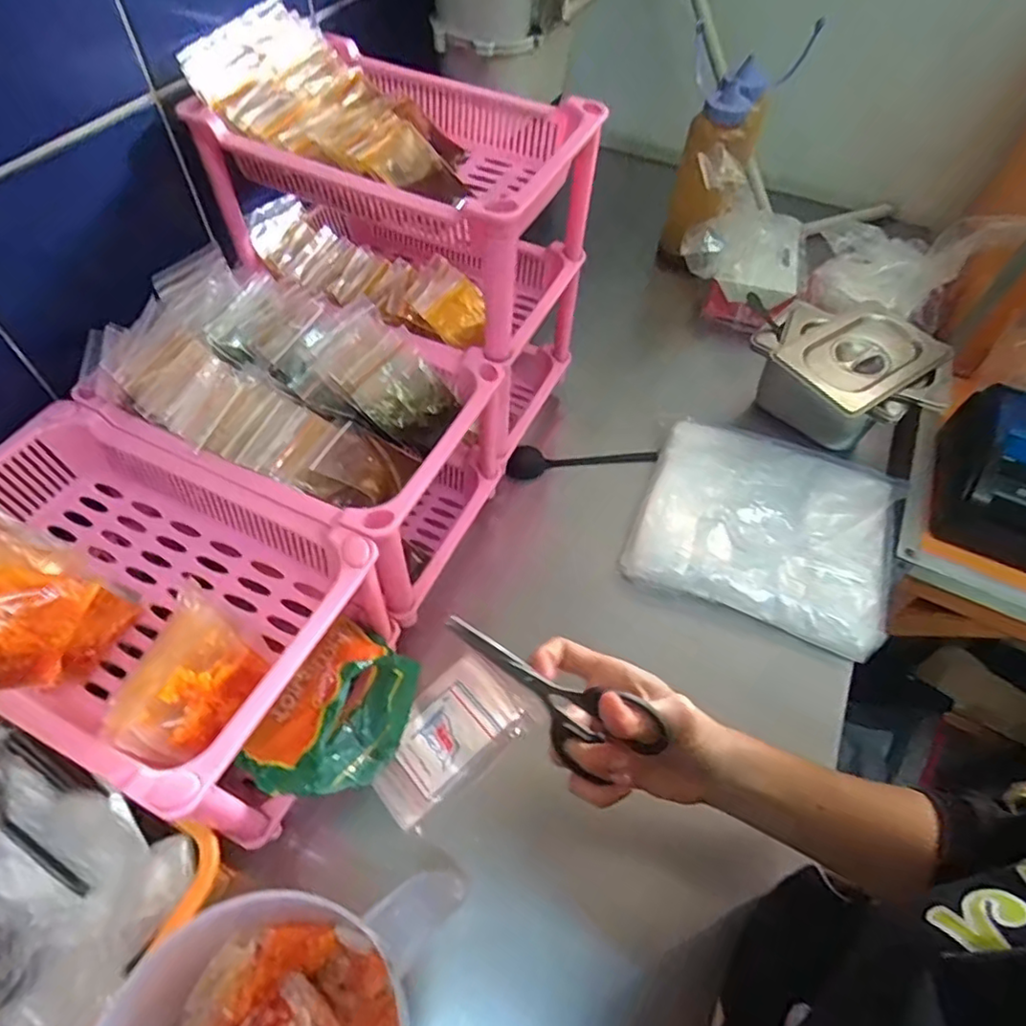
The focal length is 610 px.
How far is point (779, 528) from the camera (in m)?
0.639
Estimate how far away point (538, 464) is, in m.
0.704
